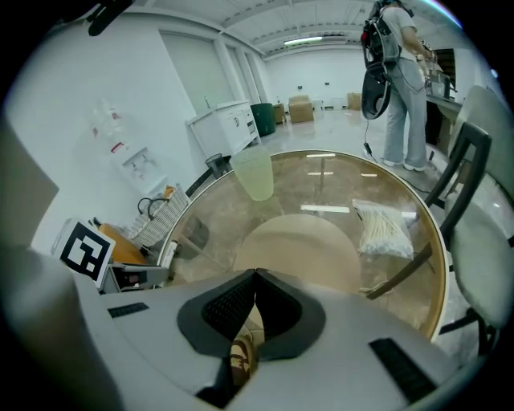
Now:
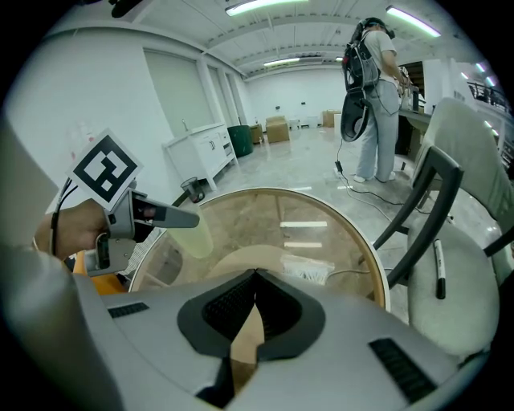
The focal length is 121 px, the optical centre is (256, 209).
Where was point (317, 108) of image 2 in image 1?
[342, 90]
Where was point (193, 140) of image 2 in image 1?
[218, 115]
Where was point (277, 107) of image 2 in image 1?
[299, 87]
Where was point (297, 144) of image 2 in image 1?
[321, 126]
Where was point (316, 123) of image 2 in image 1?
[340, 104]
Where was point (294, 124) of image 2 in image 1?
[317, 104]
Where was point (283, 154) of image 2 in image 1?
[307, 134]
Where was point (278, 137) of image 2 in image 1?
[302, 117]
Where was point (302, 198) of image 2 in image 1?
[352, 161]
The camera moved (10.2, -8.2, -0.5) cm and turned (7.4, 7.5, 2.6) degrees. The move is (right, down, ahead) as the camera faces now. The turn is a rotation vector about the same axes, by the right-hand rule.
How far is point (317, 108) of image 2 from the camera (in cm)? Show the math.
In image 1: (342, 90)
Lens distortion: too large to triangulate
Estimated depth ≈ 389.1 cm
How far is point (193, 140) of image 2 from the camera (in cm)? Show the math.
In image 1: (218, 115)
Lens distortion: too large to triangulate
Estimated depth ≈ 119.0 cm
